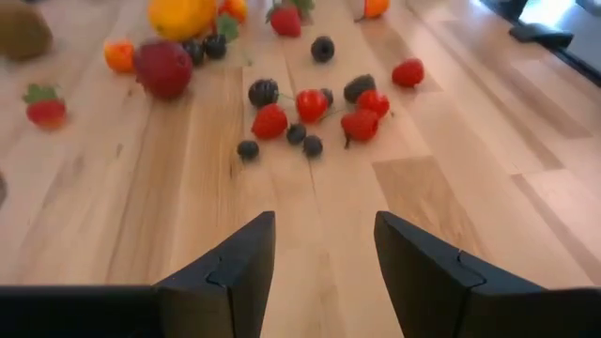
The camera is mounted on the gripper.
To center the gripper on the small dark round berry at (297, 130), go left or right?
To center on the small dark round berry at (297, 130), the arm must translate left.

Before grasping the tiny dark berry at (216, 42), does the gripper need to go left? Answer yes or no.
yes

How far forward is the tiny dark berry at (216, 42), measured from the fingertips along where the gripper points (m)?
Along the tool axis, the tiny dark berry at (216, 42) sits beyond the tool tip by 0.227 m.

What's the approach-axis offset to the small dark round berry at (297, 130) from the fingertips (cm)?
Along the tool axis, the small dark round berry at (297, 130) sits beyond the tool tip by 12.0 cm.

